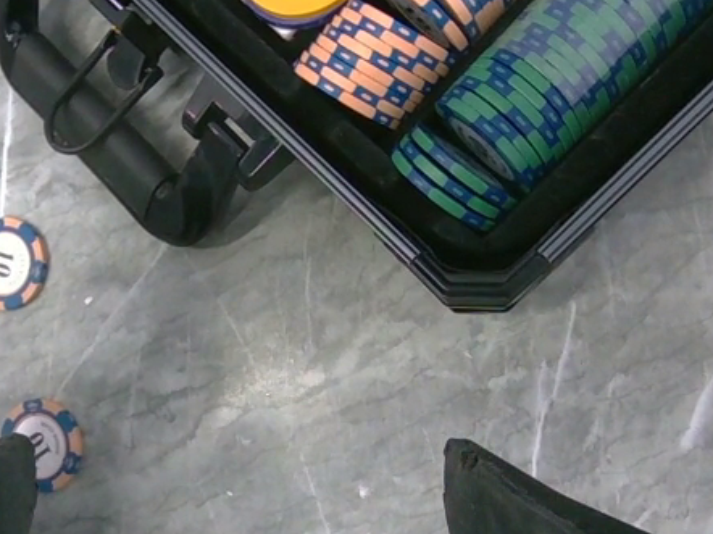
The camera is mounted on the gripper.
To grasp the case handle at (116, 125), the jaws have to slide left.
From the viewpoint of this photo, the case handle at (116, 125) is 26 cm away.
